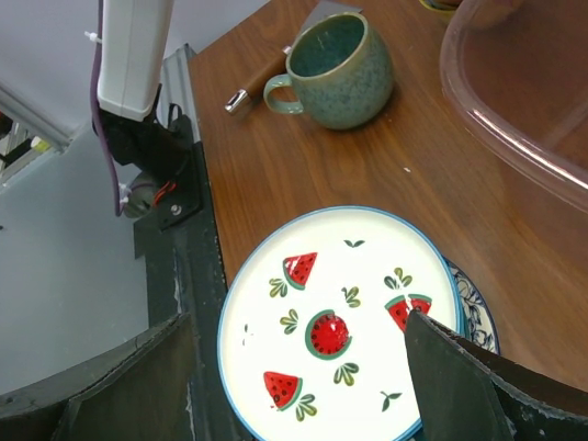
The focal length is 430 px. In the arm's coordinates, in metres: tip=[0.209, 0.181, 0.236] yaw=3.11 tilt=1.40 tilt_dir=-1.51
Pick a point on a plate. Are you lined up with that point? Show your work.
Plate: at (316, 372)
Spot straight below the gripper: (437, 421)
Gap right in the picture ~ -0.080 m
Gap up in the picture ~ 0.038 m
Picture right, in the arm's axes = (cos(yaw), sin(yaw)) = (cos(3.11), sin(3.11)) = (-1.000, 0.032)
Picture up, in the arm's axes = (-sin(yaw), cos(yaw)) = (-0.032, -1.000)
Move = gap right * picture right + gap up * picture up = -0.080 * (-1.000, 0.032) + 0.038 * (-0.032, -1.000) = (0.079, -0.041) m
Target = tip + move = (0.209, 0.181) + (0.079, -0.041) = (0.288, 0.140) m
Length of the move = sqrt(0.079**2 + (-0.041)**2) = 0.089 m
Lined up (within 0.02 m)? 0.089 >= 0.02, so no
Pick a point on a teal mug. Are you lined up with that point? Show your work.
Teal mug: at (352, 95)
Spot straight below the gripper: (437, 421)
Gap right in the picture ~ -0.026 m
Gap up in the picture ~ 0.307 m
Picture right, in the arm's axes = (cos(yaw), sin(yaw)) = (cos(3.11), sin(3.11)) = (-1.000, 0.032)
Picture up, in the arm's axes = (-sin(yaw), cos(yaw)) = (-0.032, -1.000)
Move = gap right * picture right + gap up * picture up = -0.026 * (-1.000, 0.032) + 0.307 * (-0.032, -1.000) = (0.016, -0.308) m
Target = tip + move = (0.209, 0.181) + (0.016, -0.308) = (0.225, -0.127) m
Length of the move = sqrt(0.016**2 + (-0.308)**2) = 0.308 m
Lined up (within 0.02 m)? 0.308 >= 0.02, so no
